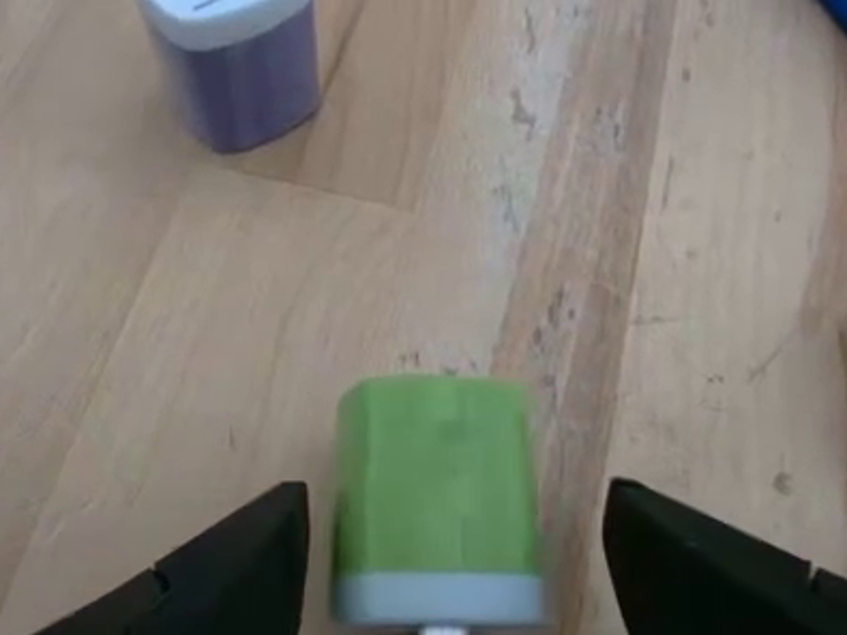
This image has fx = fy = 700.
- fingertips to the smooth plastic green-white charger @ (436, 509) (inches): 0.6
